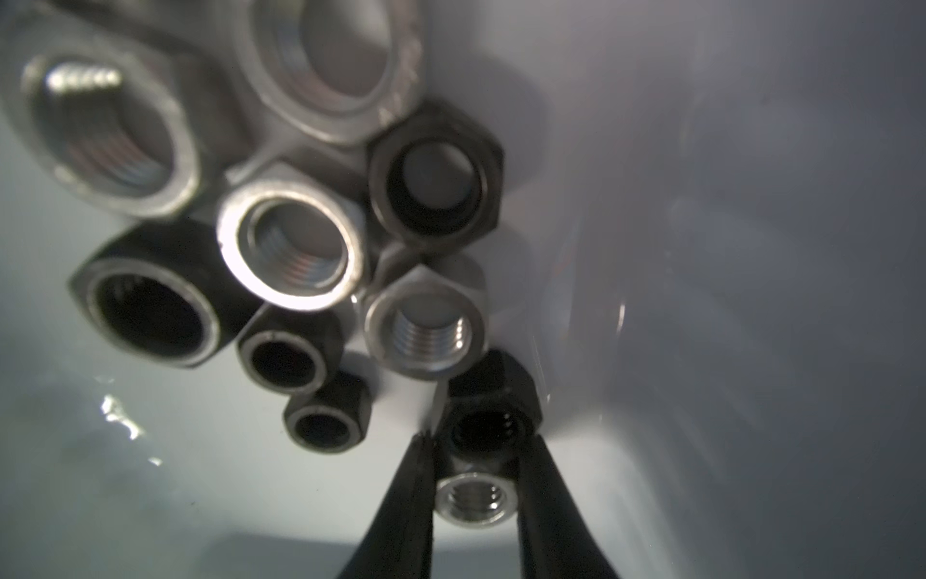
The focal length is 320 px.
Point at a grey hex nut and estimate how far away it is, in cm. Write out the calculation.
Position in the image: (123, 113)
Edges: (84, 199), (149, 31)
Size in pixels = sqrt((149 - 84)^2 + (199 - 31)^2) = 180 px
True size ≈ 2.7 cm
Distance from the camera = focal length * true size / size in pixels = 320 * 2.7 / 180 = 4.8 cm
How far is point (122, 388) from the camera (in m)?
0.080
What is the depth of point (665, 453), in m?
0.083
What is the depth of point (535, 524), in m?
0.070
